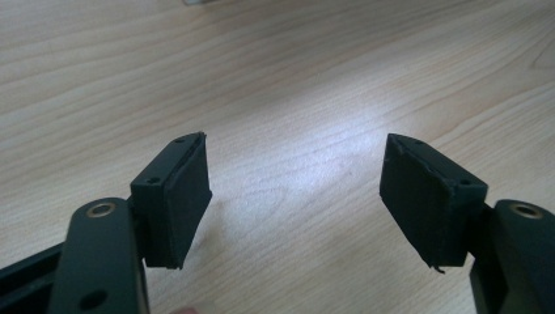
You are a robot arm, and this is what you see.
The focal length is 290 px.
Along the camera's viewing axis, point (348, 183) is 13.2 cm out.
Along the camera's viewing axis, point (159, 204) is 6.8 cm out.
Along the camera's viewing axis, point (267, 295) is 10.9 cm out.
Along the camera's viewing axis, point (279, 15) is 18.2 cm out.
